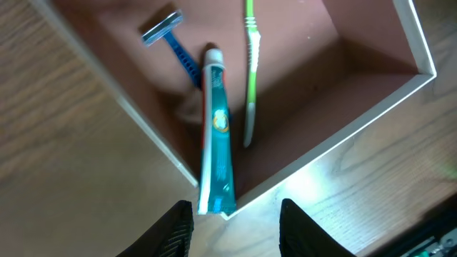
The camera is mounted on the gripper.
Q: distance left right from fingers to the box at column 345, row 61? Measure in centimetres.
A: Right: 12.4 cm.
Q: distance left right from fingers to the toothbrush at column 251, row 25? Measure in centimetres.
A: Right: 2.1 cm.
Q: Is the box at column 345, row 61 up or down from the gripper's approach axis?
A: Up.
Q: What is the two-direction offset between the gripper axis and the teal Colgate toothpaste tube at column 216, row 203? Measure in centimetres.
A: Left: 0.9 cm and down: 5.0 cm.
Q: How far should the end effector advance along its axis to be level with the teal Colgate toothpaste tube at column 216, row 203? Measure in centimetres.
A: 5.7 cm.
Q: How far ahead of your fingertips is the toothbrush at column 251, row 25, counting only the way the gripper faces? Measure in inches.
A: 6.8 in.
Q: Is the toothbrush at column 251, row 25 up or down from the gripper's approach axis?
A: Up.
